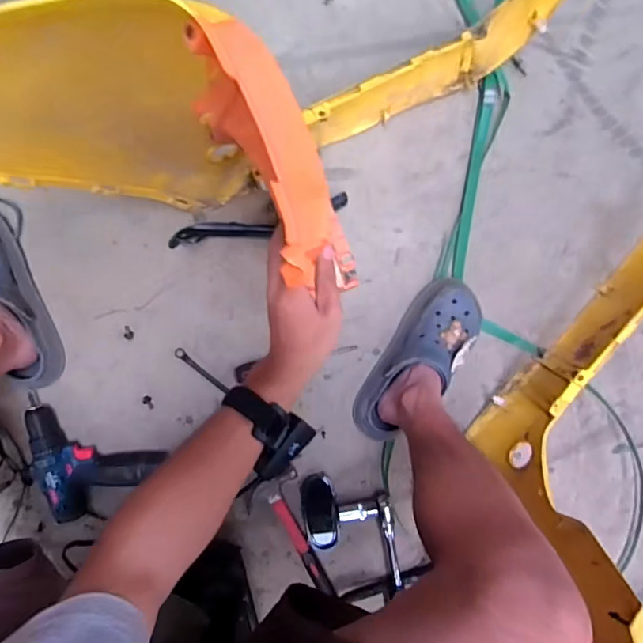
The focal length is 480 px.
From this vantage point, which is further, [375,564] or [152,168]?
[375,564]

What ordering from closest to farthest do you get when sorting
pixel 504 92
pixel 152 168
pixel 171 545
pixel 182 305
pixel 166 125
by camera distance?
pixel 171 545, pixel 166 125, pixel 152 168, pixel 182 305, pixel 504 92

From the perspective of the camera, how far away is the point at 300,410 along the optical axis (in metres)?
0.773

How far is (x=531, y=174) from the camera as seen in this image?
85.0 centimetres

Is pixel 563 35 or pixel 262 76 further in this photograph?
pixel 563 35

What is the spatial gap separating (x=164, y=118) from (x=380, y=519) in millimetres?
661

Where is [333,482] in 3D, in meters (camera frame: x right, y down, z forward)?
(0.018, 0.271, 0.787)

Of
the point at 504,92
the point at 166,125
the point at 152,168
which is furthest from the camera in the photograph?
the point at 504,92

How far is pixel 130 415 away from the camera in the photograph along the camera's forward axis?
0.719m

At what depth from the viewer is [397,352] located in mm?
765

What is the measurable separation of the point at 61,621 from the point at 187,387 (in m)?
0.494

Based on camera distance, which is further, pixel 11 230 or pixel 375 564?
pixel 375 564

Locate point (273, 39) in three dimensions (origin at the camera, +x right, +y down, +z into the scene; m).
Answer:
(-0.079, -0.424, 0.774)

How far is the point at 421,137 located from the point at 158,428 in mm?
620

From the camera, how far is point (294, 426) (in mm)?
461

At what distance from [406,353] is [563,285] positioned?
314mm

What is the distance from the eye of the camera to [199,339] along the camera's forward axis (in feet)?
2.448

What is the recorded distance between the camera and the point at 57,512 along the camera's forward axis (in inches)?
25.77

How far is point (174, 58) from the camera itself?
444 mm

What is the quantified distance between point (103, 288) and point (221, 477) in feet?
1.485

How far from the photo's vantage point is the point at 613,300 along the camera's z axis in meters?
0.759

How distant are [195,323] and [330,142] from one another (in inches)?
13.61

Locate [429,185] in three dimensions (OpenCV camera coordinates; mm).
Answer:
(167, -211, 813)
